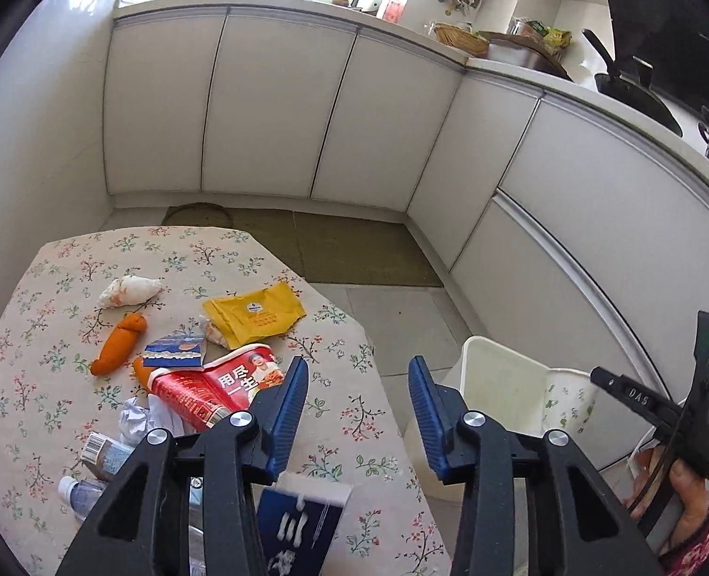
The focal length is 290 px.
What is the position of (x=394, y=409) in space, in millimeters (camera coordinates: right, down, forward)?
(87, 269, 599)

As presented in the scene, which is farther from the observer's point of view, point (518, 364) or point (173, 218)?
point (173, 218)

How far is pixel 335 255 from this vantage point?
95.4cm

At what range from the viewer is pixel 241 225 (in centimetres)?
93.3

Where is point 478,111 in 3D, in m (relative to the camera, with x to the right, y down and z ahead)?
(0.388, -0.561, 0.734)

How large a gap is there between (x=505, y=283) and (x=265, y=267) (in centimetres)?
58.5

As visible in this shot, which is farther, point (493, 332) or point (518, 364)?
point (493, 332)

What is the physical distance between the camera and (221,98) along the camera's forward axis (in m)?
0.676

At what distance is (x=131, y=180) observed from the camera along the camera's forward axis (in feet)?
2.455

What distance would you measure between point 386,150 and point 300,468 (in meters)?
0.991

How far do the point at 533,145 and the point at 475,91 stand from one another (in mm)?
336

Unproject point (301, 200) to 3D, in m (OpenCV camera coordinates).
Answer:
(-0.200, -0.329, 1.039)

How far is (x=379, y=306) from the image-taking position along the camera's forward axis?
2.737ft

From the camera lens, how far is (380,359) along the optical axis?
2.283ft

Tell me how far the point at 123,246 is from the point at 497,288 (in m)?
0.837

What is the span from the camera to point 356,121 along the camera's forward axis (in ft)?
2.790

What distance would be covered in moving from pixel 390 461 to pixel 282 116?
3.037 ft

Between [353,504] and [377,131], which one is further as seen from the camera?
[377,131]

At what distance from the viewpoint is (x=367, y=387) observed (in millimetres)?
328

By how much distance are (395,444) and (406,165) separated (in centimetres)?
97.8

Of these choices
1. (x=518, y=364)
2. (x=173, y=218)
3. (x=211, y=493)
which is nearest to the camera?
(x=211, y=493)

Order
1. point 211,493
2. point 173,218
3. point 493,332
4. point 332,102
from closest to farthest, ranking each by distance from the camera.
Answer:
point 211,493 < point 493,332 < point 332,102 < point 173,218

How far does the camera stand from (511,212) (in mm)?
659
